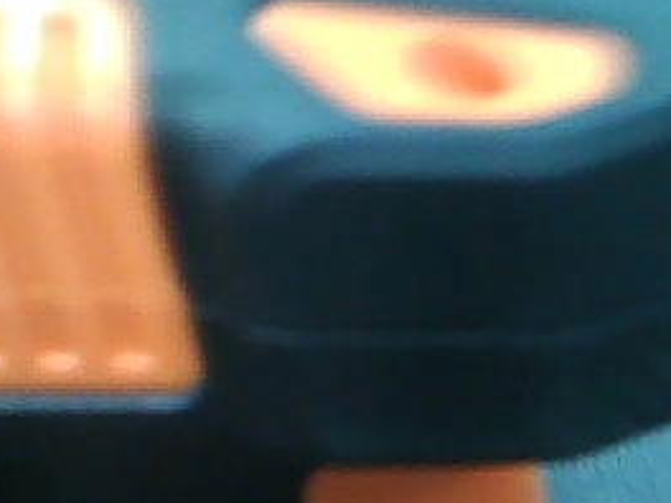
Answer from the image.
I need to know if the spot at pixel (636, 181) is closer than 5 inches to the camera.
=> yes
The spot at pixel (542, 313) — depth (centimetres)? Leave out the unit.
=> 6.2
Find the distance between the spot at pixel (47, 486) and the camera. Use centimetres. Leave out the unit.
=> 8.1
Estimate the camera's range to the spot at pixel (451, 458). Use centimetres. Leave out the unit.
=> 6.6
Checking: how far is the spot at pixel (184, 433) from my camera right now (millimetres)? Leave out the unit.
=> 68
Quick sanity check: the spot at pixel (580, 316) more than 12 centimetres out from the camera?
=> no
